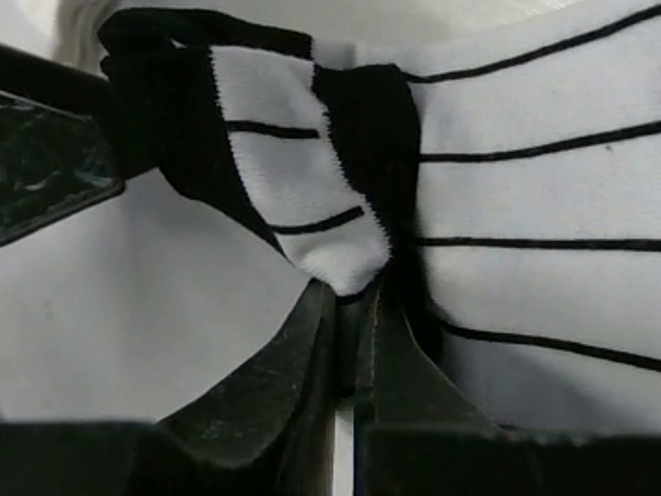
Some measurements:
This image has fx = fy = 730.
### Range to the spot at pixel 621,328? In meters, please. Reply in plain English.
Roughly 0.111 meters from the viewpoint.

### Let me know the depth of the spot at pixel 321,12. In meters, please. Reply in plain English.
It's about 0.169 meters away.

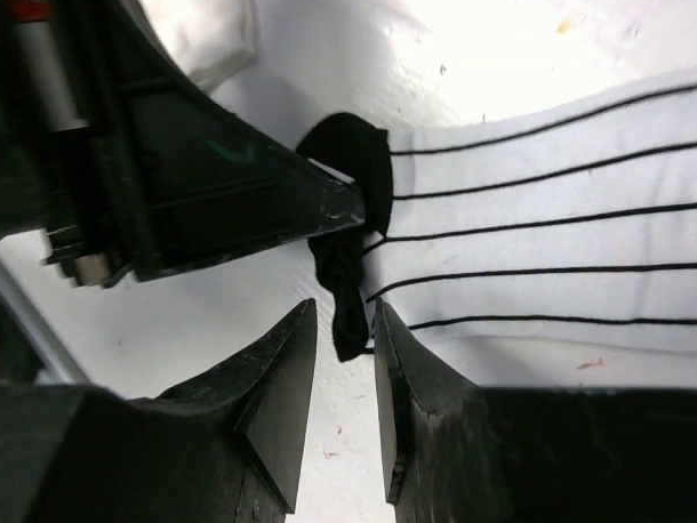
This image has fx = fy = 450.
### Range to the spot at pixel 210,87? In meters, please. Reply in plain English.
Roughly 0.231 meters from the viewpoint.

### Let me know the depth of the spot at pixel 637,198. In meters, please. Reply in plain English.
It's about 0.143 meters away.

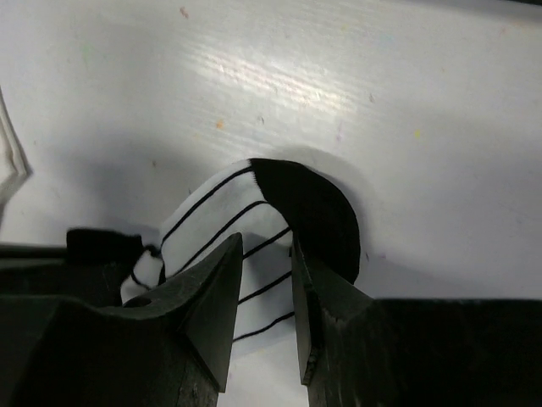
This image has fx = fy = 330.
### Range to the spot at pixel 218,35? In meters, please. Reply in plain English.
Roughly 0.155 meters from the viewpoint.

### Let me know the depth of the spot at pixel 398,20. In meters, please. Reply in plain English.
It's about 0.131 meters away.

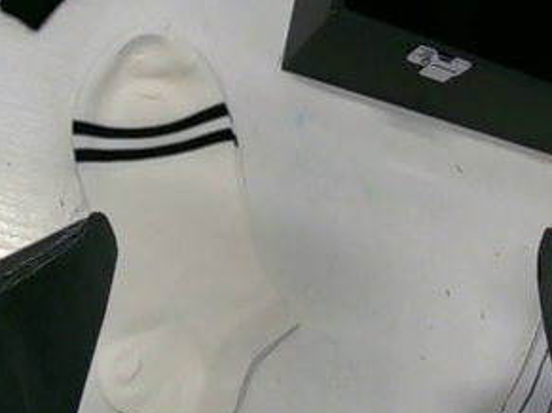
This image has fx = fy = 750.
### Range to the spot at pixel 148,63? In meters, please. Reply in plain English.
Roughly 0.378 meters from the viewpoint.

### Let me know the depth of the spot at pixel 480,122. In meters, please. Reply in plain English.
It's about 0.436 meters away.

